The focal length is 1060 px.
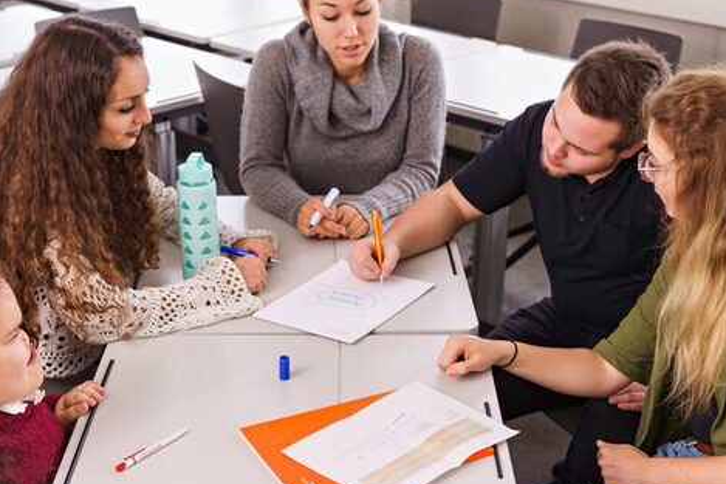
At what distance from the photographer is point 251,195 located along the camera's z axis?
98.6 inches

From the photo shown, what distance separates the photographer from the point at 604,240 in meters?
2.16

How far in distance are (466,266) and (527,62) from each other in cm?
79

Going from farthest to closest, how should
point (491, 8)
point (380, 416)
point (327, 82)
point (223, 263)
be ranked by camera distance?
point (491, 8) → point (327, 82) → point (223, 263) → point (380, 416)

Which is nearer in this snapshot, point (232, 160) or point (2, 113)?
point (2, 113)

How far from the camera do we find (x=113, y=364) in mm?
1885

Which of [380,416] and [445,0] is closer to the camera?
[380,416]

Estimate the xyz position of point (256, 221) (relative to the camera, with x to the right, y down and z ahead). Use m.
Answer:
(-0.25, -0.05, 2.43)

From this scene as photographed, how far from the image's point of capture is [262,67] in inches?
99.0

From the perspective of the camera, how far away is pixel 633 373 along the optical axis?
6.26 feet

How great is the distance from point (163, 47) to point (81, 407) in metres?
2.40

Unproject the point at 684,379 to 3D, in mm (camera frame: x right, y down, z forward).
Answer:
(522, 225, 1750)

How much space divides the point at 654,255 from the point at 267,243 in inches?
31.1

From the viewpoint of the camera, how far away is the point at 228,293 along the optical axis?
203 centimetres

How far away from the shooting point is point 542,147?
87.0 inches

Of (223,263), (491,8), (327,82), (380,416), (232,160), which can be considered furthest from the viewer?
(491,8)

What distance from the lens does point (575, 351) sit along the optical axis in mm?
1968

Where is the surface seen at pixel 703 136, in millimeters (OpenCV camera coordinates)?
(510, -157, 1637)

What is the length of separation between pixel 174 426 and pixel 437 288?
26.1 inches

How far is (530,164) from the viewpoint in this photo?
226 cm

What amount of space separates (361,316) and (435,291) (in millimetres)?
189

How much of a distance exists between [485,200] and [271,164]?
53 cm

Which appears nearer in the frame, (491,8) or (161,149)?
(161,149)
